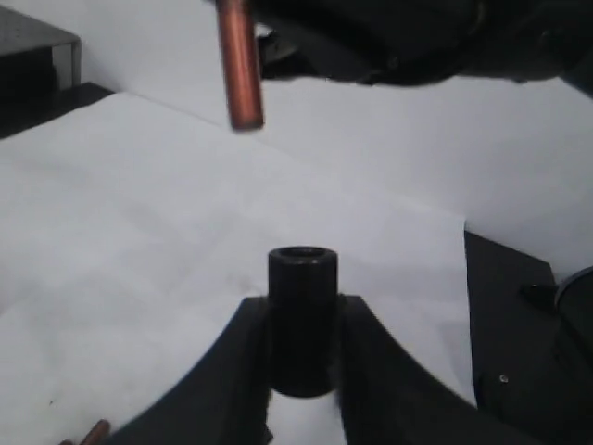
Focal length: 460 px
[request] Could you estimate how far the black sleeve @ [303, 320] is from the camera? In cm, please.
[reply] 10.6
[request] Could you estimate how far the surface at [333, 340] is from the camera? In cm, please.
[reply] 10.9
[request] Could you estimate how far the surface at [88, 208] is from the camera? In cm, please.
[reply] 47.3
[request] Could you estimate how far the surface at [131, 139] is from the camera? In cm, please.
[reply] 59.8
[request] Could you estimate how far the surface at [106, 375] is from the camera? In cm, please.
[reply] 33.7
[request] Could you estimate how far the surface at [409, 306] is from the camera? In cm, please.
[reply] 48.6
